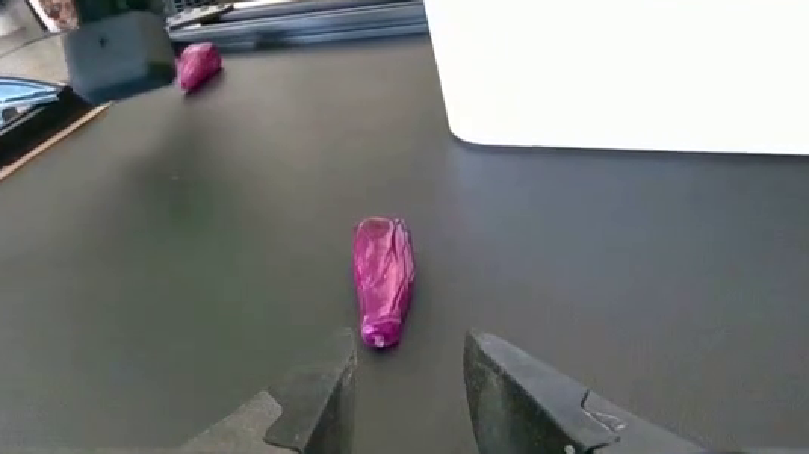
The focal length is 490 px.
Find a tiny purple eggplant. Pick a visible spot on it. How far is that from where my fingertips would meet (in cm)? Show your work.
Where the fingertips would meet: at (412, 349), depth ≈ 11.0 cm
Tiny purple eggplant: at (381, 279), depth ≈ 16.3 cm
Forward = object depth − fingertip depth = 16.3 − 11.0 = 5.3 cm
Right of the fingertips ≈ -0.5 cm
Down from the fingertips ≈ -1.4 cm
Straight-line distance = √(forward² + right² + down²) = √(5.3² + (-0.5)² + (-1.4)²) = 5.5 cm
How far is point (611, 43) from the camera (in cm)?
18.7
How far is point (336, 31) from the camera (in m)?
0.409
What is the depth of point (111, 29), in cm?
28.6
